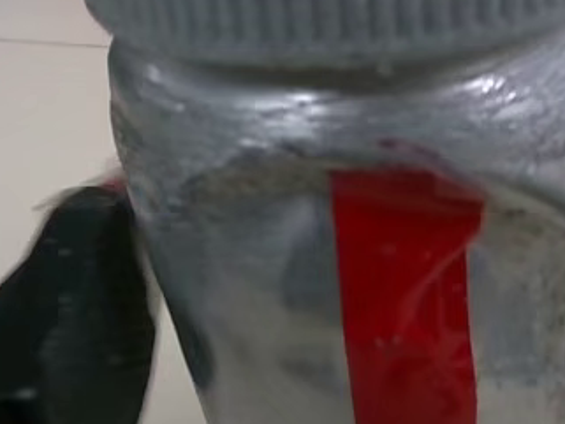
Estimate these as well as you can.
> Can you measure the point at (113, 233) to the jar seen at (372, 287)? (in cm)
approx. 2.9 cm
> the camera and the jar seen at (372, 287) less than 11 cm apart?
yes
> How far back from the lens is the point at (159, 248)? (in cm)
approx. 6.8 cm
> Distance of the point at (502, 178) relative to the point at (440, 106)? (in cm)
approx. 0.8 cm
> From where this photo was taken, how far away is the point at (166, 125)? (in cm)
approx. 6.0 cm
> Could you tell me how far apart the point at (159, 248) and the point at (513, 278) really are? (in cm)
approx. 3.3 cm
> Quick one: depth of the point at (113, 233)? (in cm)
approx. 7.5 cm
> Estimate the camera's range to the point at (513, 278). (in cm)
approx. 6.1 cm
